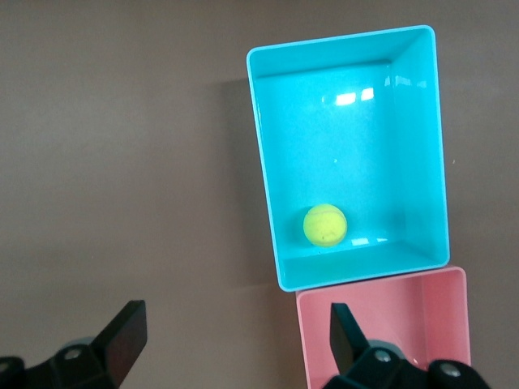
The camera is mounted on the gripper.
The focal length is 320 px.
Operator: Camera distance of the blue bin at <346, 105>? [centimeters]
Robot: 50.1 centimetres
Operator: Pick the nearer of the yellow-green tennis ball and the pink bin at <415, 312>.
Robot: the yellow-green tennis ball
Operator: Could you tell me whether the yellow-green tennis ball would fit into a gap 5 centimetres wide? Answer yes or no.
Robot: no
Operator: Planning a pinch grasp: is the blue bin at <346, 105> narrower than the 13 centimetres finger gap? Answer yes or no.
Robot: no
